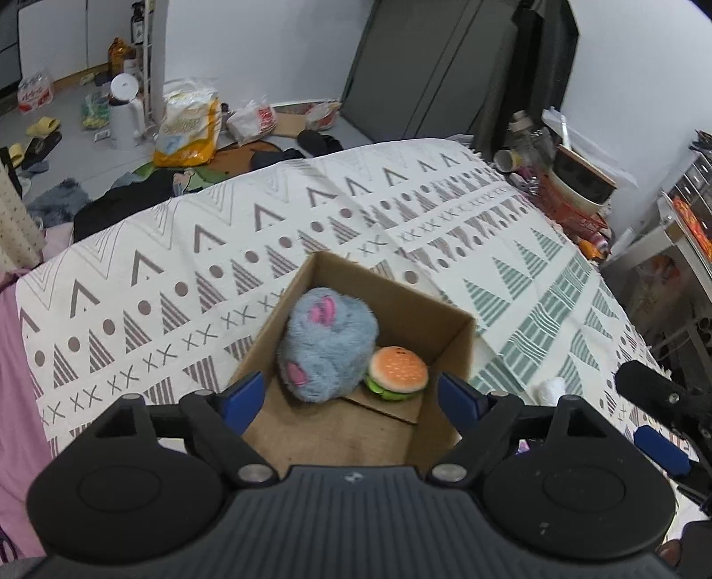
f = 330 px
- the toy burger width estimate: 5.5 cm
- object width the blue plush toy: 7.5 cm
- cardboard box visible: Y
